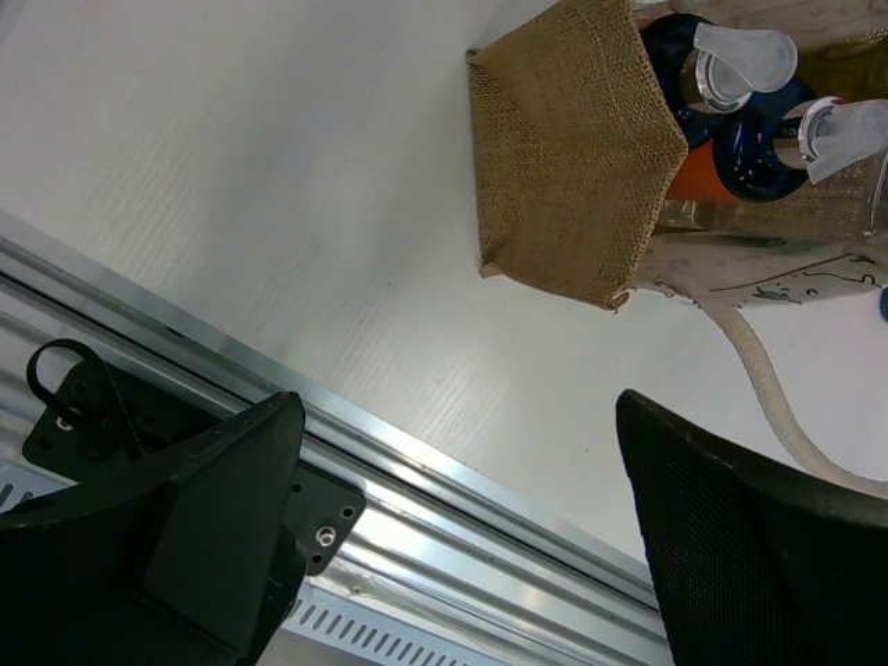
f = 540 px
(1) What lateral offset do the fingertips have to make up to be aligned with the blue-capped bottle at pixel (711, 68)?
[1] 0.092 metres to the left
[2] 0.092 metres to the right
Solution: [2]
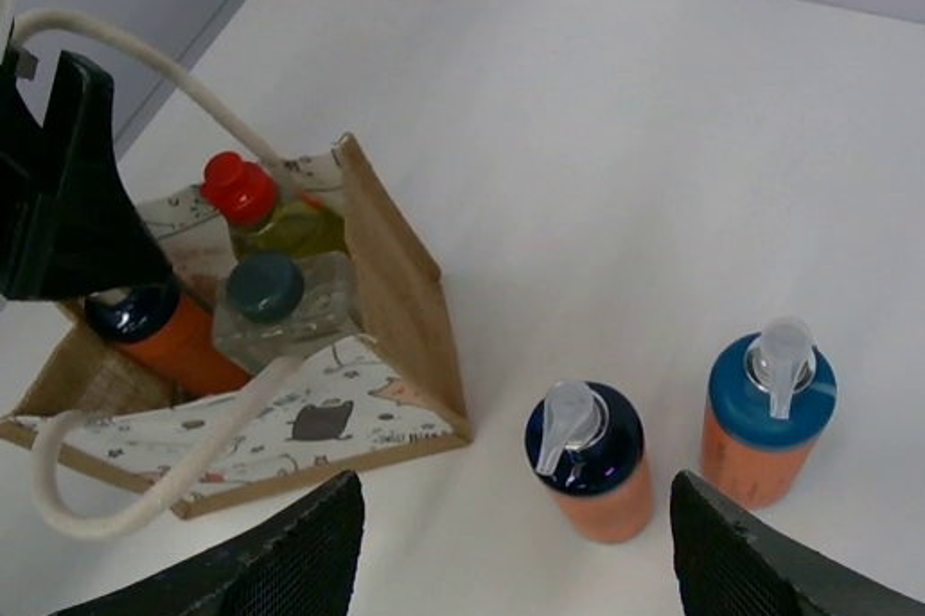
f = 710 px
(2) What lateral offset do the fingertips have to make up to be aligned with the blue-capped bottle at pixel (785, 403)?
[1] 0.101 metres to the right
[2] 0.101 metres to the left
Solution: [1]
